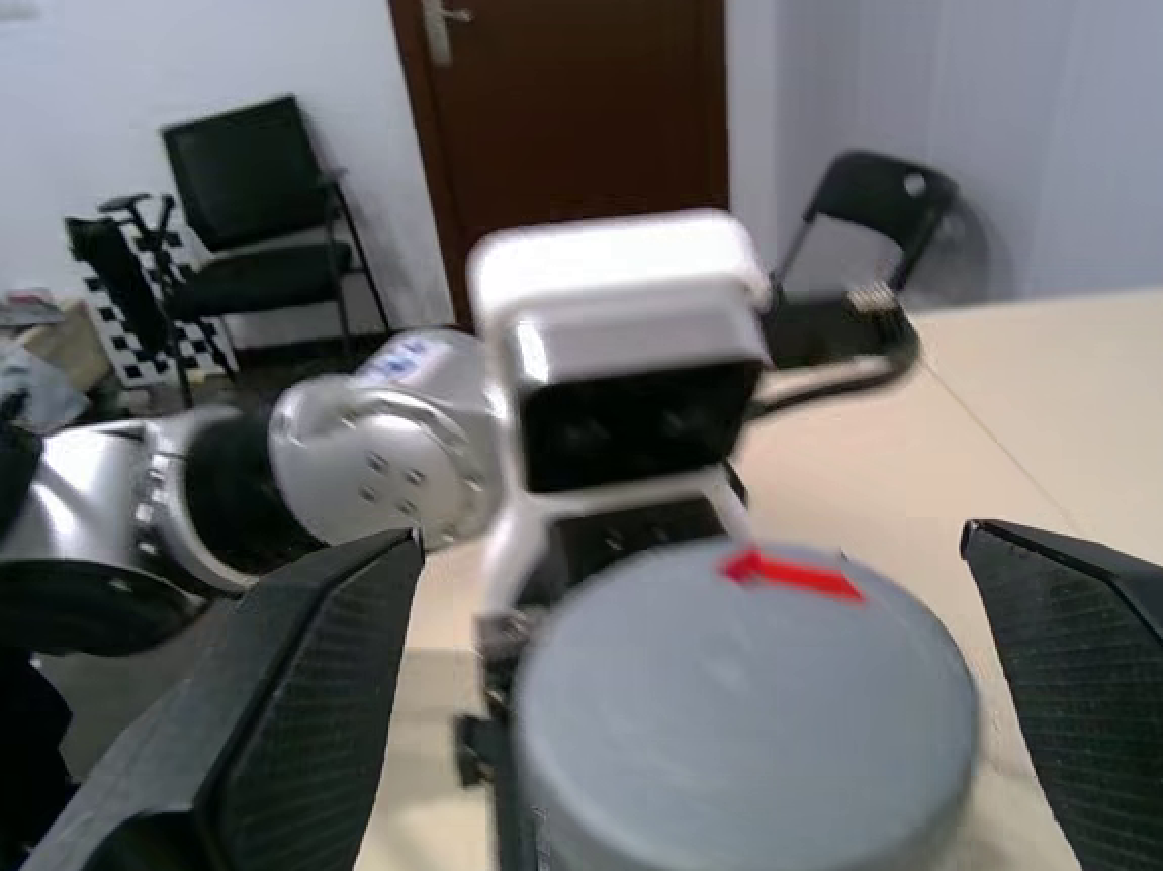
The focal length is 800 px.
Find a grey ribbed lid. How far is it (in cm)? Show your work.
Location: (749, 752)
Edge pixels: (517, 717), (972, 763)
Apparent size = sqrt((972 - 517)^2 + (763 - 717)^2) = 457 px
Actual size: about 4.4 cm
Depth = focal length * actual size / apparent size = 800 * 4.4 / 457 = 7.7 cm
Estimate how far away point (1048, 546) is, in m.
0.085
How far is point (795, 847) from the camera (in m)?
0.067
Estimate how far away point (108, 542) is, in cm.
25.0
